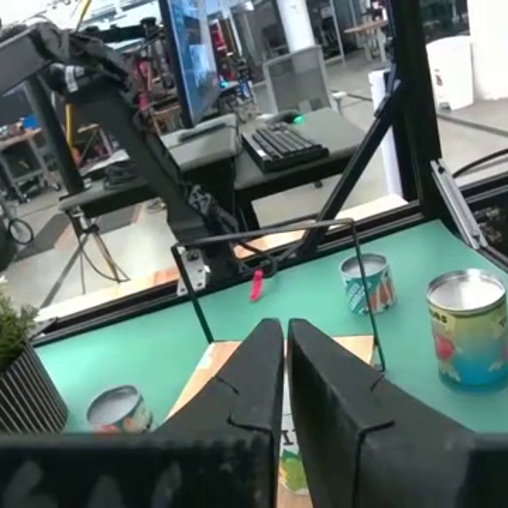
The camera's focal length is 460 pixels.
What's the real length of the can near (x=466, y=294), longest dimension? Best guess, 4.4 in.
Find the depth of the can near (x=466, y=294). Depth: 16.1 in.
